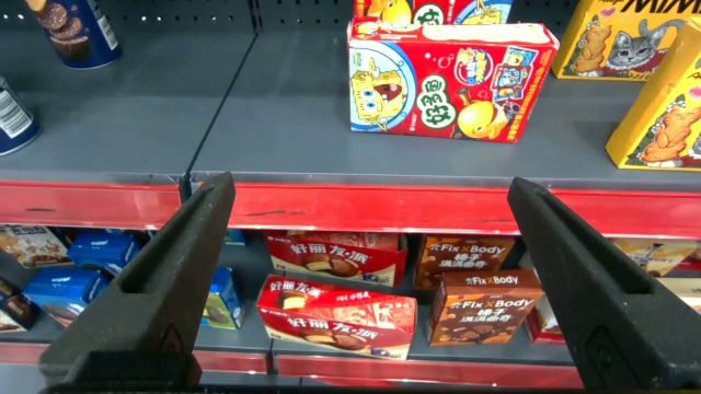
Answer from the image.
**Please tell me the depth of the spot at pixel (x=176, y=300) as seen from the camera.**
Around 7.9 cm.

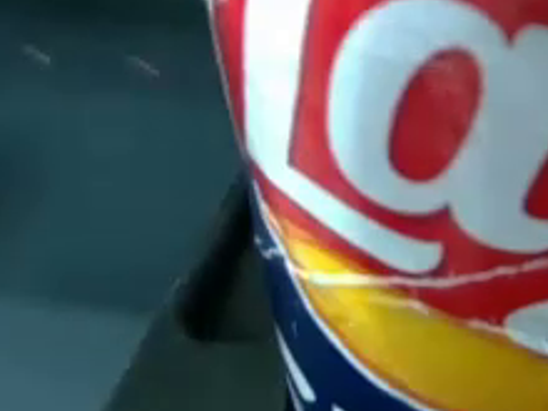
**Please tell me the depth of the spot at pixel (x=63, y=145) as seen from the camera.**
Around 52.7 cm.

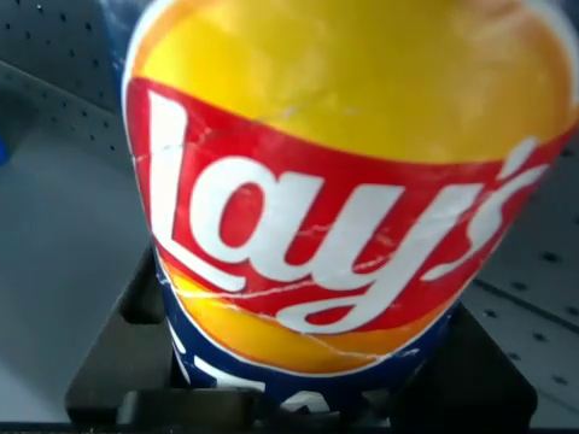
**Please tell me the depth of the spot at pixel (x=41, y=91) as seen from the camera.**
Around 35.6 cm.

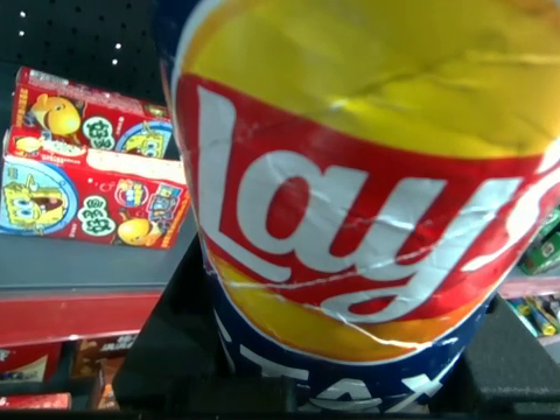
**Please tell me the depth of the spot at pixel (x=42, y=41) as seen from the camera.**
Around 49.7 cm.

